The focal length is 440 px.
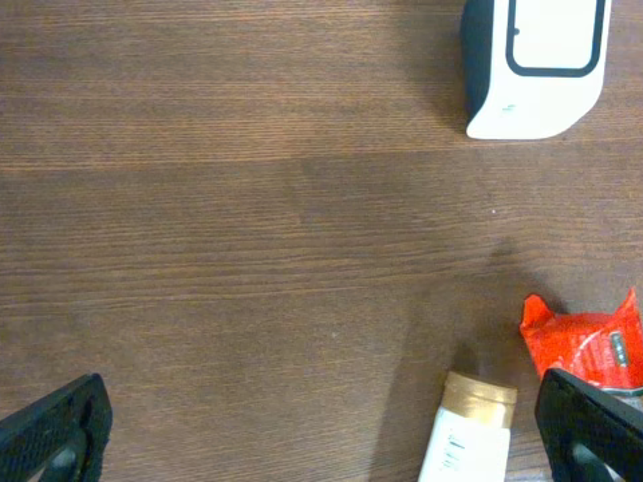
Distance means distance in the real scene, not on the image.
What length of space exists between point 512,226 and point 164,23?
329mm

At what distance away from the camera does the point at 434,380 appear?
0.333 meters

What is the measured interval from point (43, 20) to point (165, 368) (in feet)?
0.930

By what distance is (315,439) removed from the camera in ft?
1.039

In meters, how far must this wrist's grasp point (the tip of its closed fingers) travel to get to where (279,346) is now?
0.235

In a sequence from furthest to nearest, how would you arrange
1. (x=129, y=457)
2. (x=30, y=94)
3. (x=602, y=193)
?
(x=602, y=193) > (x=30, y=94) > (x=129, y=457)

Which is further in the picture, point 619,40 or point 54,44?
point 619,40

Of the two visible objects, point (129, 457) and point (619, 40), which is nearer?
point (129, 457)

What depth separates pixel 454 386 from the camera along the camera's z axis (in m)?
0.309

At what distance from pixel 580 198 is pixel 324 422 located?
0.932 feet

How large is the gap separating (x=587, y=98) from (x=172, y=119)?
1.025ft

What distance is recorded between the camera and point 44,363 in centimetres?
30.3

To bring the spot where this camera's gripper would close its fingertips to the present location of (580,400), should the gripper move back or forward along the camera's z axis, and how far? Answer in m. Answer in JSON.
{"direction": "back", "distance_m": 0.018}

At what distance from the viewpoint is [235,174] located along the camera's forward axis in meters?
0.338

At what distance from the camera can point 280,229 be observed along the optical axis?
1.103ft

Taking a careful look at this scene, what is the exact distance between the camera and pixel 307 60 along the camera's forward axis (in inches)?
14.12

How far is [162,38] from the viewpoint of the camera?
347 millimetres

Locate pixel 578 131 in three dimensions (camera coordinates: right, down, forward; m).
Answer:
(0.227, -0.097, 0.380)

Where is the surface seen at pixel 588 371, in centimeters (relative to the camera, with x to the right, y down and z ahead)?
(17.5, 8.6, 27.9)

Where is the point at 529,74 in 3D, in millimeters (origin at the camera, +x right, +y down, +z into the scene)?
(148, -118, 304)

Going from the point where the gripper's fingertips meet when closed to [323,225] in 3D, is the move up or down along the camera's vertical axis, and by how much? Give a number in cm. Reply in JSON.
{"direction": "up", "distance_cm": 4.6}

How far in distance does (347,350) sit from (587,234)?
0.229 meters

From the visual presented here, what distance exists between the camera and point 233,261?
32.9 cm

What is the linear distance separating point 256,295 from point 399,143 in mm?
168

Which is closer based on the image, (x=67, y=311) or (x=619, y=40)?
(x=67, y=311)

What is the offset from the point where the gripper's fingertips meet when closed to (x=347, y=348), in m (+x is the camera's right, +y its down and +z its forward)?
(0.020, 0.048, 0.234)

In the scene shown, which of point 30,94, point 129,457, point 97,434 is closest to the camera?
point 97,434
